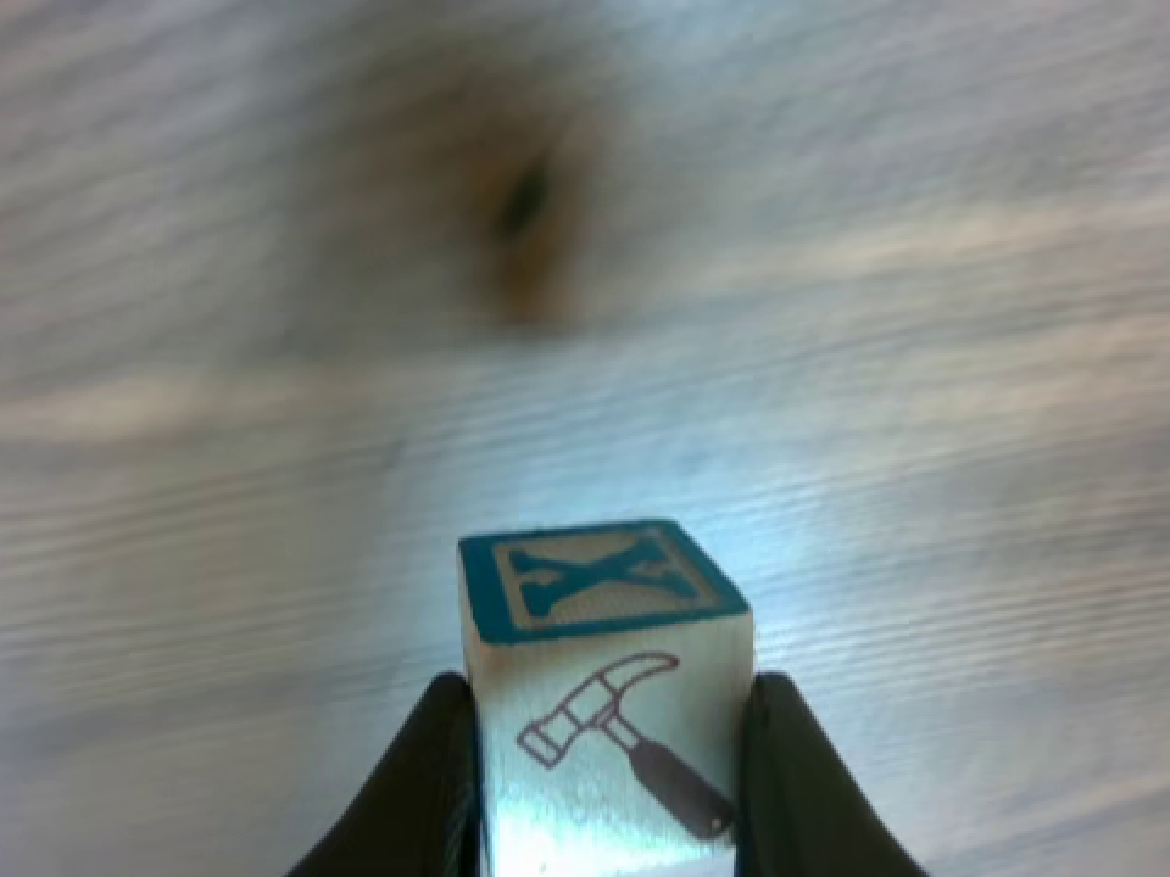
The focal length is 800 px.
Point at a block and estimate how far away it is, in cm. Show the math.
Pixel: (605, 612)
Edges: (477, 711), (747, 687)
Size in pixels = √((747 - 477)² + (711 - 687)²) = 271 px
Physical size ≈ 2.9 cm
Distance from the camera = focal length · physical size / size in pixels = 800 · 2.9 / 271 = 8.6 cm
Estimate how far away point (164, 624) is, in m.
0.17
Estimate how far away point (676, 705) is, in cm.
8.5
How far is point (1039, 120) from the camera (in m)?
0.13
